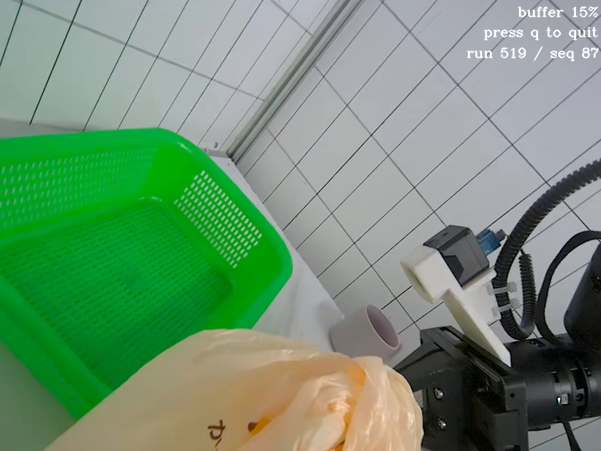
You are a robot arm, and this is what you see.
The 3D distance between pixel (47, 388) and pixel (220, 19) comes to 54 cm.
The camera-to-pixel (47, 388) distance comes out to 30 cm.
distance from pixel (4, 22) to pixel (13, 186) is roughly 20 cm
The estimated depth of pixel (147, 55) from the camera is 57 cm.
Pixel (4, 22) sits 41 cm from the camera.
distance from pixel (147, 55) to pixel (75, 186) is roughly 25 cm
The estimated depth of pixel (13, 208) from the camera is 35 cm.
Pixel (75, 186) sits 41 cm from the camera.
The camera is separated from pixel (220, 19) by 62 cm.
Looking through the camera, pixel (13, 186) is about 34 cm away.
